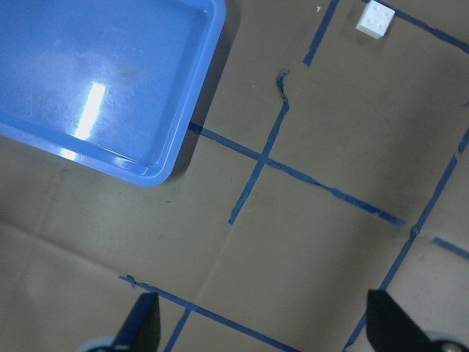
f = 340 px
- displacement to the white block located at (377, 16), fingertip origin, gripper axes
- 15.9 centimetres right, 22.3 centimetres up and 28.1 centimetres forward.
